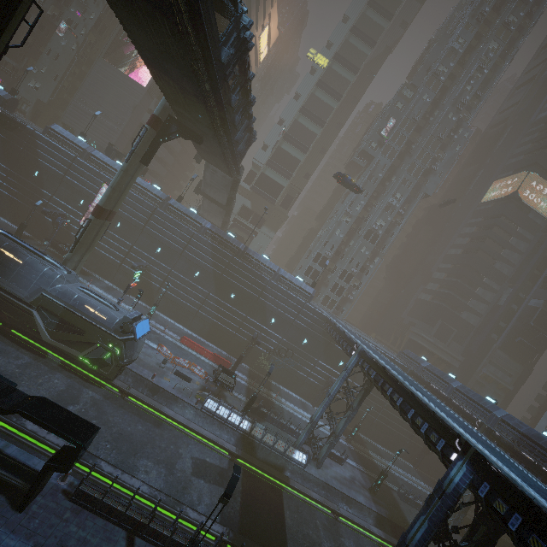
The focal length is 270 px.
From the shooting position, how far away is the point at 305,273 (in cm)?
5241

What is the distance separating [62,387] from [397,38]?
7777 centimetres

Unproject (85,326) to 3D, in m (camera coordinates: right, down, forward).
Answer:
(-13.62, 3.82, 19.86)

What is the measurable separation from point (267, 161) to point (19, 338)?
45.9 metres

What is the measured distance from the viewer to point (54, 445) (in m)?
14.5

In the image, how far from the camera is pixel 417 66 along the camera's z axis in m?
67.1

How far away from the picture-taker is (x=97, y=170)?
118ft

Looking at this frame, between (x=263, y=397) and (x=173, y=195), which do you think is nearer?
(x=263, y=397)

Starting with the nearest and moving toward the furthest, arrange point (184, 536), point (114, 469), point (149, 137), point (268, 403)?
point (184, 536), point (114, 469), point (149, 137), point (268, 403)

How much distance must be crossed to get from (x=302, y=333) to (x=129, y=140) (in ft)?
150

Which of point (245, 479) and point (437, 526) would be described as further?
point (245, 479)

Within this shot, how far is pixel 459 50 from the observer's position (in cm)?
5094

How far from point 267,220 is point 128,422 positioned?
4394 cm

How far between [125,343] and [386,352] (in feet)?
112

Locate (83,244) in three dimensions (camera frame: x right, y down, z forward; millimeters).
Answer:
(-16427, -2547, 23625)

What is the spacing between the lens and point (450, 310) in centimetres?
5506

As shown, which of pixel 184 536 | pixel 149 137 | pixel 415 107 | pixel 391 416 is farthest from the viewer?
pixel 415 107

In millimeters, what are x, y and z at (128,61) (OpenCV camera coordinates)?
(-30821, -45004, 58188)

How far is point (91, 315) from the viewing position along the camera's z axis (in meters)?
19.9

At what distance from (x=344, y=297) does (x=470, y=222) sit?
3517cm

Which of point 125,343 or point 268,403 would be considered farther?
point 268,403

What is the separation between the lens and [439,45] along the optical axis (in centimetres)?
5519

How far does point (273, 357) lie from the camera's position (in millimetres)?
38531
